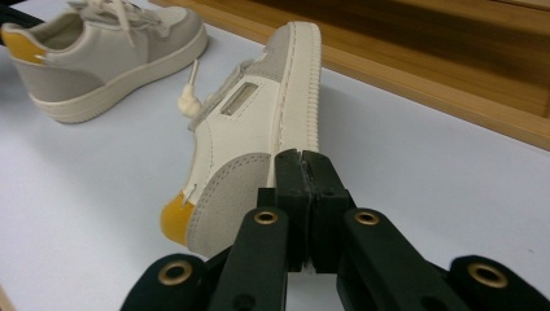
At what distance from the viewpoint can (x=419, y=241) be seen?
158 millimetres

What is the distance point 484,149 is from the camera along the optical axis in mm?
194

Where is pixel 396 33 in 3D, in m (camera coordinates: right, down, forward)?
(0.124, -0.125, 0.286)

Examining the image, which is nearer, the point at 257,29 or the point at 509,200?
the point at 509,200

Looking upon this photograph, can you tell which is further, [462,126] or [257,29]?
[257,29]

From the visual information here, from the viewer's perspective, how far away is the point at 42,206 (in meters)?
0.185

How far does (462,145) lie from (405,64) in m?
0.094

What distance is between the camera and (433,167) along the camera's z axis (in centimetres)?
18.7

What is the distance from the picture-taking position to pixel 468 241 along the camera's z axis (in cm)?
15.6

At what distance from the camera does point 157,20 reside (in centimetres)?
24.1

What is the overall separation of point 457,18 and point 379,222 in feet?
1.073

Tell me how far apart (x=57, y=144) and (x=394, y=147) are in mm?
256

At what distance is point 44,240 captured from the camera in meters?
0.170

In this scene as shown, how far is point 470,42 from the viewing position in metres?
0.269

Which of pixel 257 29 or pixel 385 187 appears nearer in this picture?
pixel 385 187

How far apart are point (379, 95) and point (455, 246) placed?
12.9cm

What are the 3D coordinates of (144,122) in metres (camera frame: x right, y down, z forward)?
(-0.106, -0.027, 0.229)
